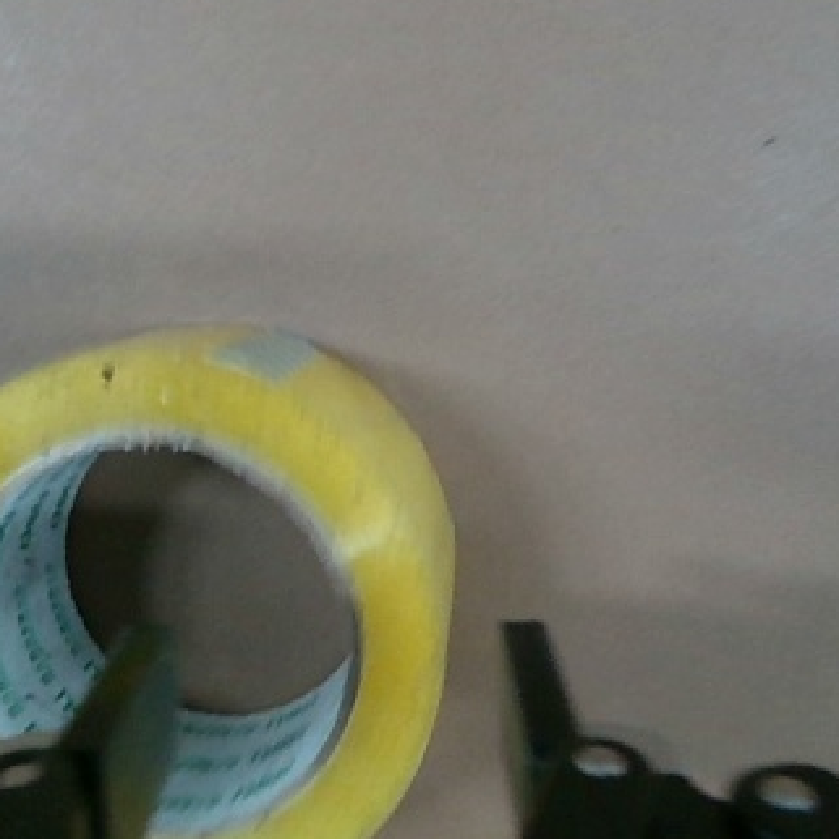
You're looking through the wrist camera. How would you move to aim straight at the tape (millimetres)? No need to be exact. 11 to the left and 29 down
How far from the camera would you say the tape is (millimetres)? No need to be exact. 177
